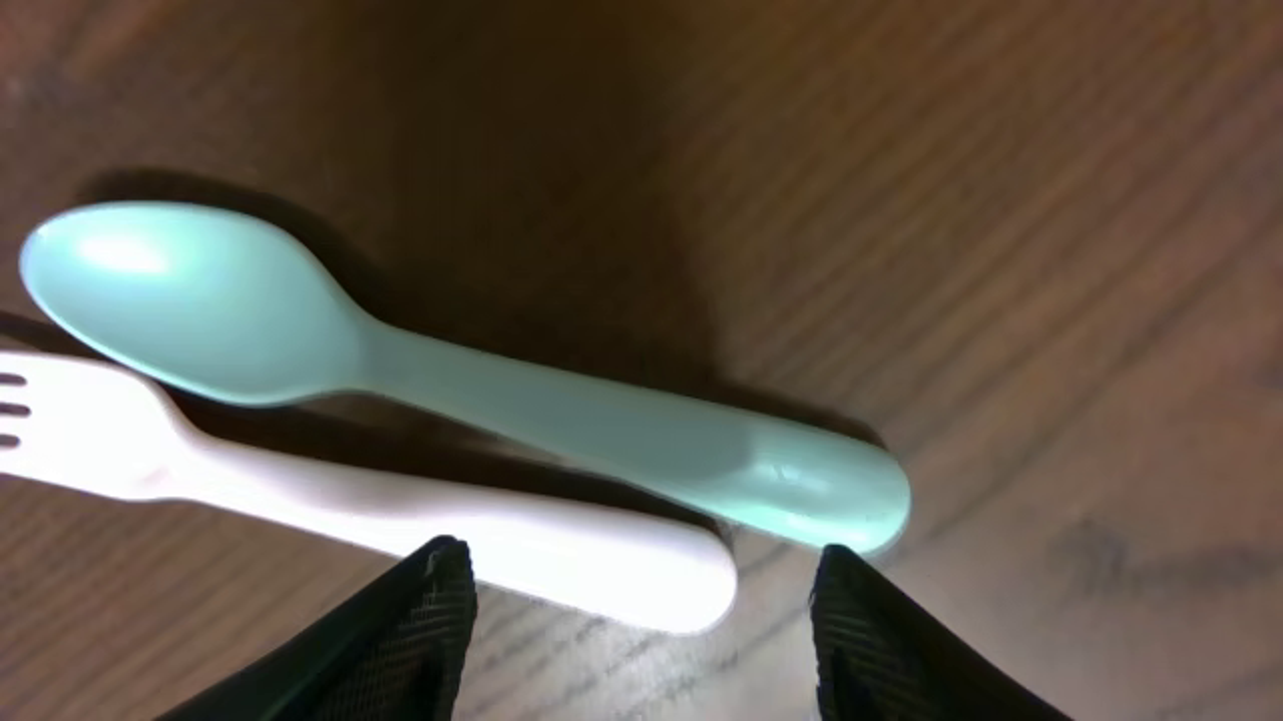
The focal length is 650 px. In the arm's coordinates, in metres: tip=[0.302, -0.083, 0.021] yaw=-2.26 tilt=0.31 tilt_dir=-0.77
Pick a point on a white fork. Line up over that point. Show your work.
White fork: at (630, 567)
Going straight down, the gripper lands at: (631, 515)
Offset right in the image ≈ 0.000 m
Offset up in the image ≈ -0.011 m
Image right, in the arm's axes = (cos(yaw), sin(yaw)) = (cos(-2.26), sin(-2.26)) = (-0.636, -0.772)
Image up, in the arm's axes = (-sin(yaw), cos(yaw)) = (0.772, -0.636)
Move = offset right · image right + offset up · image up = 0.000 · (-0.636, -0.772) + (-0.011) · (0.772, -0.636) = (-0.008, 0.007) m
New position = tip + move = (0.302, -0.083) + (-0.008, 0.007) = (0.294, -0.076) m
Length of the move = √((-0.008)² + 0.007²) = 0.011 m
Lined up before moving (within 0.02 m)? 0.011 < 0.02, so yes
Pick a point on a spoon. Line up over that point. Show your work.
Spoon: at (181, 283)
Going straight down, the gripper lands at: (631, 515)
Offset right in the image ≈ -0.082 m
Offset up in the image ≈ 0.044 m
Image right, in the arm's axes = (cos(yaw), sin(yaw)) = (cos(-2.26), sin(-2.26)) = (-0.636, -0.772)
Image up, in the arm's axes = (-sin(yaw), cos(yaw)) = (0.772, -0.636)
Move = offset right · image right + offset up · image up = -0.082 · (-0.636, -0.772) + 0.044 · (0.772, -0.636) = (0.086, 0.035) m
New position = tip + move = (0.302, -0.083) + (0.086, 0.035) = (0.388, -0.048) m
Length of the move = √(0.086² + 0.035²) = 0.093 m
Lined up before moving (within 0.02 m)? 0.093 ≥ 0.02, so no
